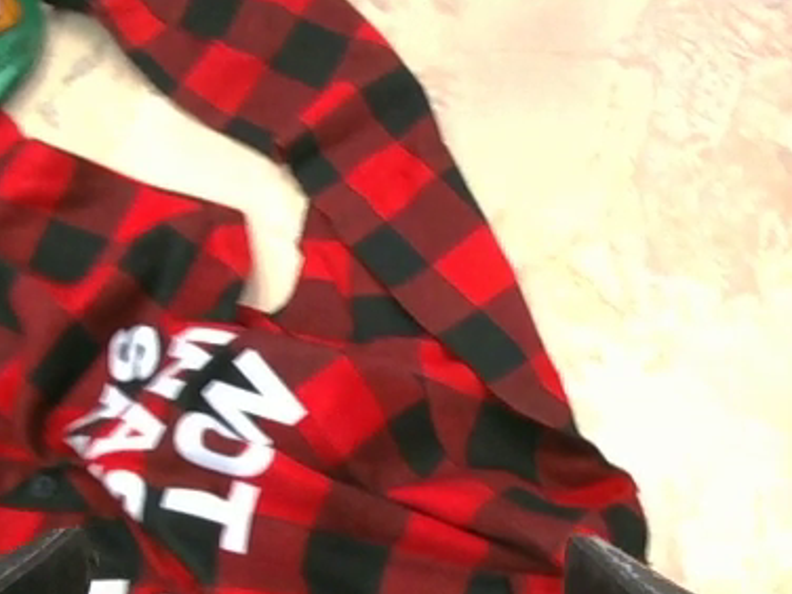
Q1. How far ahead of the fingertips is the garment at (397, 430), measured along the gripper's pointing direction?
A1. 17.0 cm

Q2. how much do we shift the wrist sideways to center the fingers on the garment at (397, 430)
A2. right 2.3 cm

